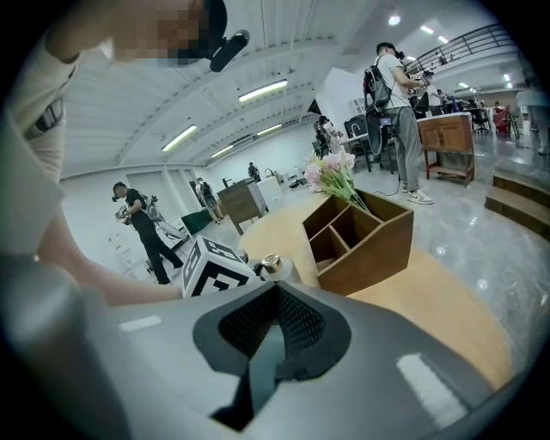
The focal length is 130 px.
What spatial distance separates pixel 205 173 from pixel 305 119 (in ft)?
15.06

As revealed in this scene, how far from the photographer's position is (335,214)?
335mm

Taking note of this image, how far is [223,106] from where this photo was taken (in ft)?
8.37

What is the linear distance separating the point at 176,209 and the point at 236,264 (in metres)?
5.06

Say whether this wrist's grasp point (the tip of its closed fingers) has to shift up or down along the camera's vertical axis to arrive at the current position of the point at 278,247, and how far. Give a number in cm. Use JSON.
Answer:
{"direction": "down", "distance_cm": 4.7}

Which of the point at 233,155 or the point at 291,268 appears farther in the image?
the point at 233,155

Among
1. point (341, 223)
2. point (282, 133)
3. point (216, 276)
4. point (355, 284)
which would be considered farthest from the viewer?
point (282, 133)

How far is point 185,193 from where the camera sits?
443.6 centimetres

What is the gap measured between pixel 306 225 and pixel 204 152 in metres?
5.68

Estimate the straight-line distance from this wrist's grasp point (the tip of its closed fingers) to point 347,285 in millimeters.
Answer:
144

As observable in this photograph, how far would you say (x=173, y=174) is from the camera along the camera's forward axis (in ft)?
13.23

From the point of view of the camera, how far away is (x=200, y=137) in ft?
10.52

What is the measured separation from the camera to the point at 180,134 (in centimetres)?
233.2

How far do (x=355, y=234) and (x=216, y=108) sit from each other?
3.94m

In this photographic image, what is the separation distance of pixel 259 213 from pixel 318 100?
4042 millimetres

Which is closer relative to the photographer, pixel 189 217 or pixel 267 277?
pixel 267 277

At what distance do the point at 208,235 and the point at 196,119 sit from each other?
297.2cm

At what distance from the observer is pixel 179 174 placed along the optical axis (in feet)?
14.21

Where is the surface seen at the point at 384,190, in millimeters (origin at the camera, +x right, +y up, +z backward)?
(1377, 349, -1355)

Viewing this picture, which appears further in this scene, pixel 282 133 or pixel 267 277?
pixel 282 133

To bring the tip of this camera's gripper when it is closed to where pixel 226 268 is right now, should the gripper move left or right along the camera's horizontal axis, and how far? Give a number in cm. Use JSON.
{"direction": "left", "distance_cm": 5.2}

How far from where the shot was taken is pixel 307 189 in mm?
2928

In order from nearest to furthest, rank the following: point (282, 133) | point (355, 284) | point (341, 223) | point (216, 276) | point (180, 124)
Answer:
point (216, 276), point (355, 284), point (341, 223), point (180, 124), point (282, 133)

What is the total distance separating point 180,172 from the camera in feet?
14.06

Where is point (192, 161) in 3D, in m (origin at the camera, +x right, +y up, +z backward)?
(-3.368, 2.252, -4.473)

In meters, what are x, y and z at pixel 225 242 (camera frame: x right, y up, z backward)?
(-0.817, -0.403, -1.984)

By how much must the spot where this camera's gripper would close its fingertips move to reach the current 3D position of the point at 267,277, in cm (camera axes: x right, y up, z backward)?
(-0.8, -5.0, -10.6)
